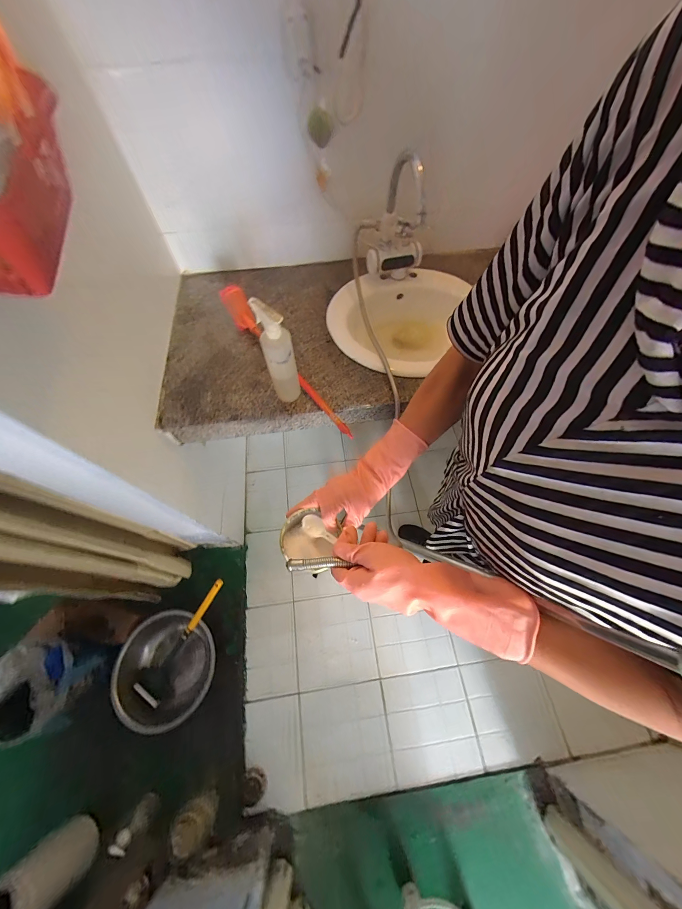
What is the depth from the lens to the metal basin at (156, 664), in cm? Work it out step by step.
Edges: (164, 610), (164, 734)
Actual size across the line of sight: about 43.4 cm
Size in pixels = 734 - 610 = 124 px
Focal length: about 290 px
Depth = focal length * actual size / size in pixels = 290 * 43.4 / 124 = 101.5 cm
